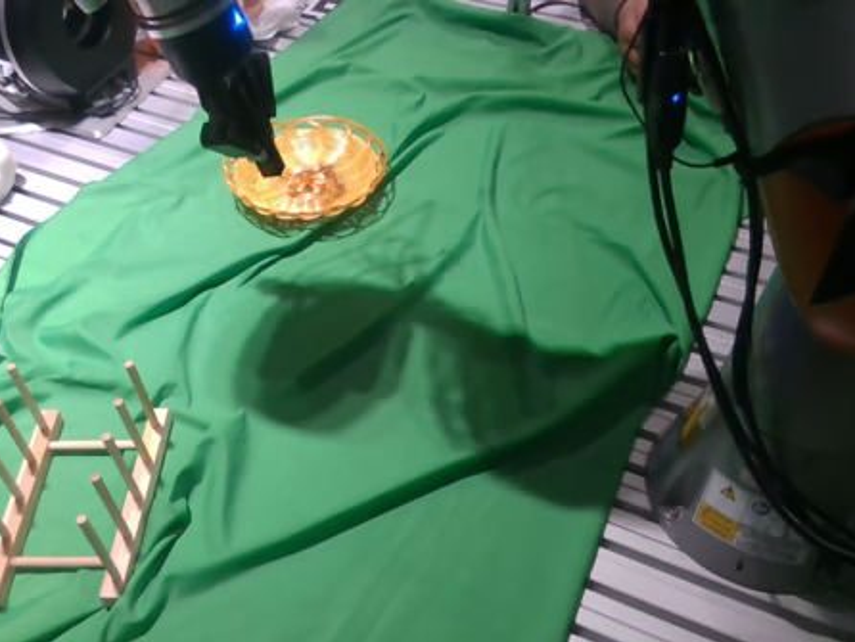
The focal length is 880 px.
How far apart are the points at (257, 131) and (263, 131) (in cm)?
2.5
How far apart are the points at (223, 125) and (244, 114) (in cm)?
3.0
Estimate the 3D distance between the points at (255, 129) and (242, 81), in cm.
4.2
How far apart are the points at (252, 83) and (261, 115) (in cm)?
3.5
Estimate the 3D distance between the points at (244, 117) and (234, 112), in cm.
1.7
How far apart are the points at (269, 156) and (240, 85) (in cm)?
8.0
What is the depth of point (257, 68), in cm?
81.0
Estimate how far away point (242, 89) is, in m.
0.761
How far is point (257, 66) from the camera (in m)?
0.811
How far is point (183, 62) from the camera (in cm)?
72.4
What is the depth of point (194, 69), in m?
0.727
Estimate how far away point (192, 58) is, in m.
0.719
